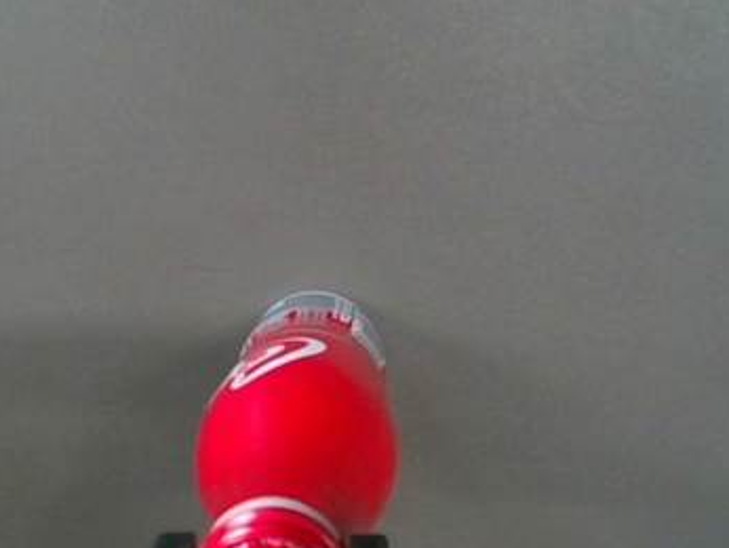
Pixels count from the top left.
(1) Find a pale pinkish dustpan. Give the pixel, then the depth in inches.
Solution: I can't see the pale pinkish dustpan here.
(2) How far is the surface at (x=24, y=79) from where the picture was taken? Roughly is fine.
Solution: 11 inches.
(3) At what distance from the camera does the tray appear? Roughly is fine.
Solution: I don't see the tray anywhere in the frame.
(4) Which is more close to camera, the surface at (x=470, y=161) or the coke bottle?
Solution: The coke bottle.
